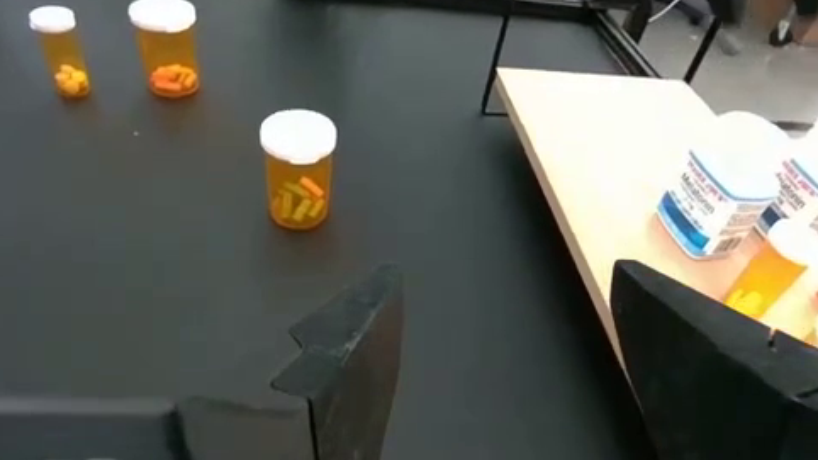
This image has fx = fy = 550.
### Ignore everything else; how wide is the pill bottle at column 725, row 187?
about 52 mm

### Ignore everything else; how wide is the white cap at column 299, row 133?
about 44 mm

